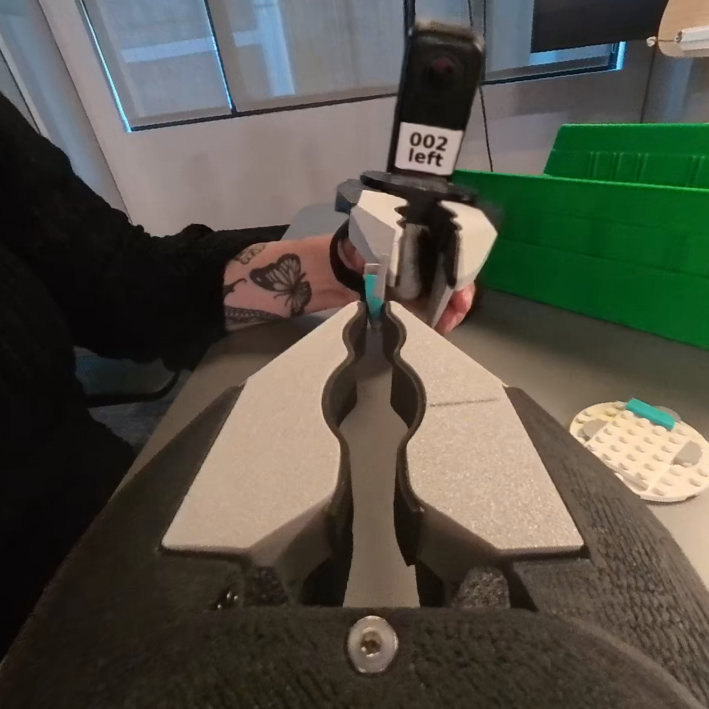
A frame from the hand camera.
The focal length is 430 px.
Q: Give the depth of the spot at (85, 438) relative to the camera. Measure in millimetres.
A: 304 millimetres
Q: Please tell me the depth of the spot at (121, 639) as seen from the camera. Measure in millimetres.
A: 57 millimetres
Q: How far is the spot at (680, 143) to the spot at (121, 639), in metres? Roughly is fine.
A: 0.51 metres
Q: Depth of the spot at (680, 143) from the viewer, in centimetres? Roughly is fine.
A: 38 centimetres
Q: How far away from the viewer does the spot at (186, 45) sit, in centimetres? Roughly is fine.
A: 255 centimetres
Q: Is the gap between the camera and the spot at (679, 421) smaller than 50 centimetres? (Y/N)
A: Y
